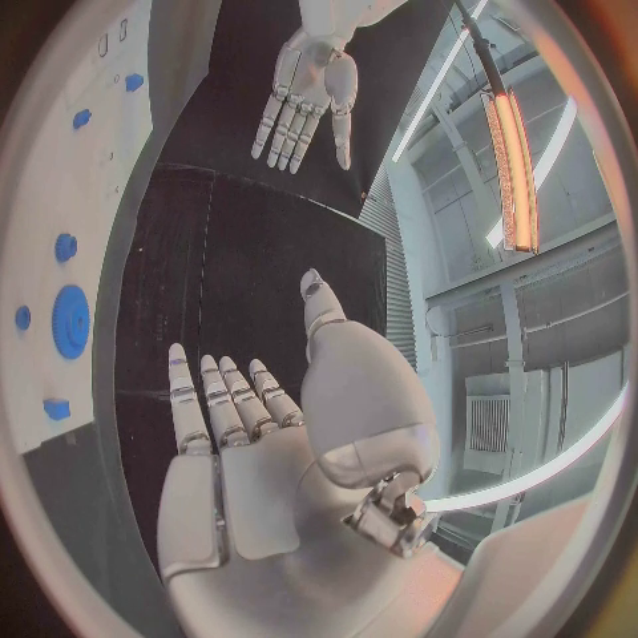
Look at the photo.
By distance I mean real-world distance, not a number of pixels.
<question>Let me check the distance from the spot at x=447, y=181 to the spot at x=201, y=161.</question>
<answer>3.06 meters</answer>
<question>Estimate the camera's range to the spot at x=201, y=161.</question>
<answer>0.56 meters</answer>
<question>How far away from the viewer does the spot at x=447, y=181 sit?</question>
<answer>1.95 meters</answer>
